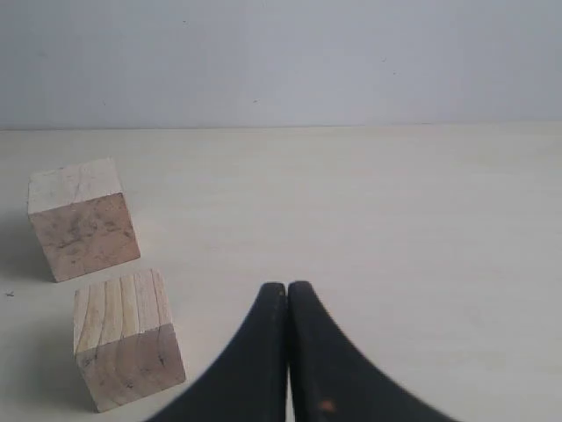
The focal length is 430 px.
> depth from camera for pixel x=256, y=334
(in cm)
8.9 cm
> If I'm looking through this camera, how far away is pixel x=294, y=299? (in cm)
10.3 cm
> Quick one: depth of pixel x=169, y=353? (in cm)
29.3 cm
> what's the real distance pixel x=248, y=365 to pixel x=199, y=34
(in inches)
24.3 in
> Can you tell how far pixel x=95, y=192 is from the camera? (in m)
0.375 m
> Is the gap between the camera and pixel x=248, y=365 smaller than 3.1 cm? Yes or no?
no
